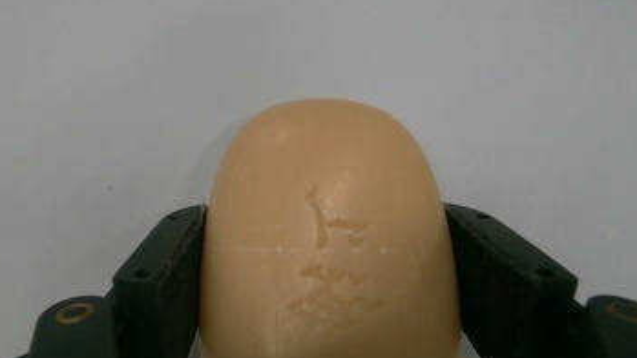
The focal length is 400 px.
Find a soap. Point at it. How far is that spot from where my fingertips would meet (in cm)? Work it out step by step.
Where the fingertips would meet: pixel (316, 236), depth ≈ 11.4 cm
Soap: pixel (329, 316), depth ≈ 6.9 cm
Forward = object depth − fingertip depth = 6.9 − 11.4 = -4.5 cm
Right of the fingertips ≈ -0.2 cm
Down from the fingertips ≈ 1.1 cm
Distance = √(forward² + right² + down²) = √((-4.5)² + (-0.2)² + 1.1²) = 4.6 cm
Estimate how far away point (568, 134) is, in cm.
12.1
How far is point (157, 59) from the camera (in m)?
0.131
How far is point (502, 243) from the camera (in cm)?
7.5
